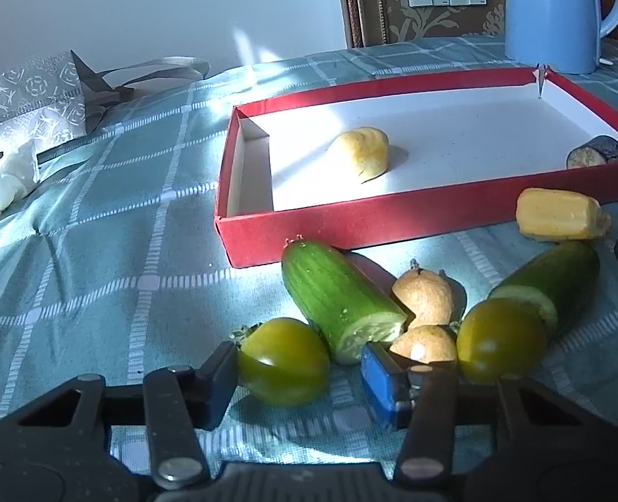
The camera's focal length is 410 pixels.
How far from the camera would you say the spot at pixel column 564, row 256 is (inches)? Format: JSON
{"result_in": 6.3}
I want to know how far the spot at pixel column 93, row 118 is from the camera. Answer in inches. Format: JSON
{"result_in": 19.2}
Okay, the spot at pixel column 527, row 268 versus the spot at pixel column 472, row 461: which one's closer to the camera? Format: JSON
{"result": "spot at pixel column 472, row 461"}
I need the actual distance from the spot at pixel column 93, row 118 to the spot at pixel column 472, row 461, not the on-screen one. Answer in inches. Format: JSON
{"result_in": 22.4}
